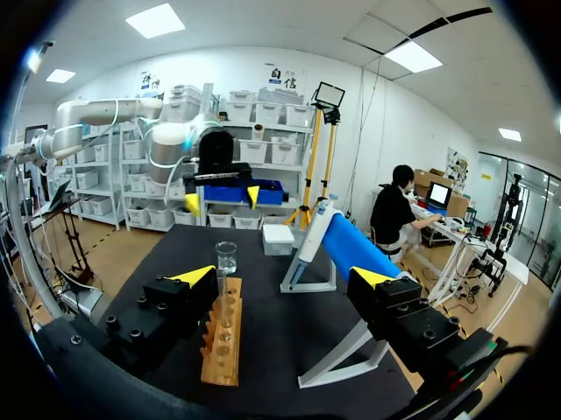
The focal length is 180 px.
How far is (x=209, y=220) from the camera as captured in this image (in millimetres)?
1995

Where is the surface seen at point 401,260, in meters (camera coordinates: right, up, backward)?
(1.545, -0.741, -2.013)

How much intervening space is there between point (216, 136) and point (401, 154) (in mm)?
3229

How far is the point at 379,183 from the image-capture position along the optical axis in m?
2.712

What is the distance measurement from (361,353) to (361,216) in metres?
2.779

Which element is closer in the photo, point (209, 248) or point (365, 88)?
point (209, 248)

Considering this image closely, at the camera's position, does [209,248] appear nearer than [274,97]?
Yes

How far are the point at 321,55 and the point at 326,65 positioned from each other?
0.177m

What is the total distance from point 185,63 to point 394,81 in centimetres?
329.6

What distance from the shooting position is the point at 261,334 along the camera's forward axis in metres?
0.333

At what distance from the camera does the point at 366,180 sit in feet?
8.738

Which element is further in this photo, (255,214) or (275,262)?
(255,214)

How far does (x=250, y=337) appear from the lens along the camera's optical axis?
1.054 ft

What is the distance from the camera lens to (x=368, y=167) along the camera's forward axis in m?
2.603

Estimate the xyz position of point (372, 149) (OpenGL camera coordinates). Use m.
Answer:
(1.349, 0.849, -2.526)

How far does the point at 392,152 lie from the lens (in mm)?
2584

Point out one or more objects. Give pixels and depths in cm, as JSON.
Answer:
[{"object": "rack", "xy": [223, 336], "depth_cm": 23.9}]

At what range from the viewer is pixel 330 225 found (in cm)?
35.1
